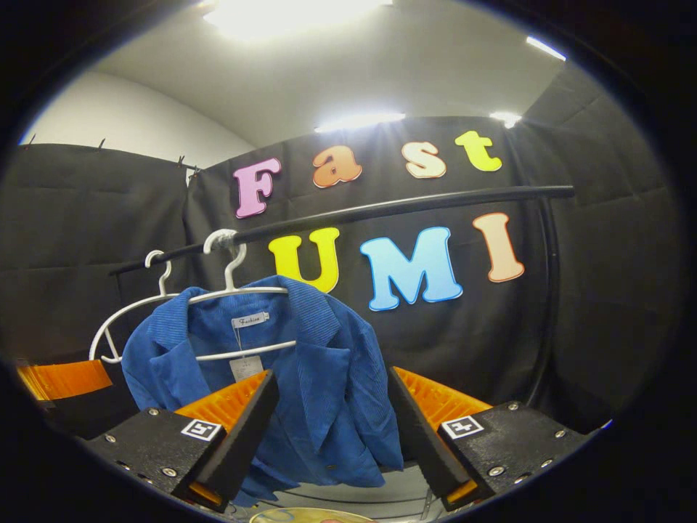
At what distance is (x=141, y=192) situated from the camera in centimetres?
83.3

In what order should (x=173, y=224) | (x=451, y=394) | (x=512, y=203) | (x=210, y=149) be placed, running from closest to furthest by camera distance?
(x=451, y=394) → (x=512, y=203) → (x=173, y=224) → (x=210, y=149)

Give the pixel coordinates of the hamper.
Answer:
(308,515)

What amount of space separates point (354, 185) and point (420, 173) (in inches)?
12.20

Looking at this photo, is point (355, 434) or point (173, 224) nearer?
point (355, 434)

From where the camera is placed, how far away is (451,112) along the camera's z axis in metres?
2.27

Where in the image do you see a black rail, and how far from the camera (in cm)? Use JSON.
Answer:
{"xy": [390, 207], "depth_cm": 25.0}

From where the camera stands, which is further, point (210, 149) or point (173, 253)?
point (210, 149)

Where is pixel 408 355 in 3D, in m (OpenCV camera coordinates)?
(0.242, 0.417, 0.828)

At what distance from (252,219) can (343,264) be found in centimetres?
54.9

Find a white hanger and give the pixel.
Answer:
(229, 290)

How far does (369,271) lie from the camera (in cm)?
94.5

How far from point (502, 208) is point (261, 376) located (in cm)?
107.6

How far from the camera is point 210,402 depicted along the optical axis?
0.09 m

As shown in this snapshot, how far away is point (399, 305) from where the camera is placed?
0.88 m

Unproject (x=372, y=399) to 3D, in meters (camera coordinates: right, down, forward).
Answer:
(0.049, 0.279, 0.348)

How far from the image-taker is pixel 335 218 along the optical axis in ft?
0.85

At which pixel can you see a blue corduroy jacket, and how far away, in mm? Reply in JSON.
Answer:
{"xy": [302, 377], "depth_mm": 298}

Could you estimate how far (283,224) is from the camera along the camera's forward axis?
0.27 metres

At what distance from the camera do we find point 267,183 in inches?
43.22

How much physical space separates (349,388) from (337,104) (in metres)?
2.94
